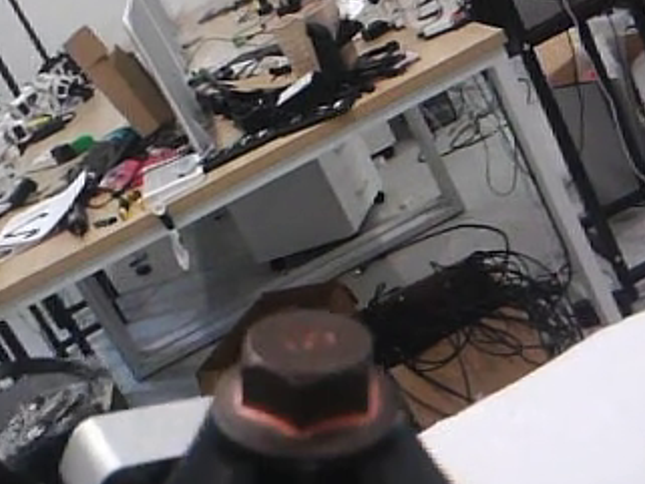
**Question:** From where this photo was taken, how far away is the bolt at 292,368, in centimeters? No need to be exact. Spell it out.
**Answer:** ten centimetres

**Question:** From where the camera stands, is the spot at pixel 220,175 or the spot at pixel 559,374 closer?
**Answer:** the spot at pixel 559,374

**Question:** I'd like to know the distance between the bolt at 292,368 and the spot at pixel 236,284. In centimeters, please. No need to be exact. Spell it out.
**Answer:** three hundred twenty-seven centimetres

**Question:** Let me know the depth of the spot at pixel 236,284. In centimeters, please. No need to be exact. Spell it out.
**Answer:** three hundred thirty-five centimetres

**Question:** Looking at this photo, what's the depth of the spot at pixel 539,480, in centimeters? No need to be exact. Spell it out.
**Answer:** sixty-eight centimetres

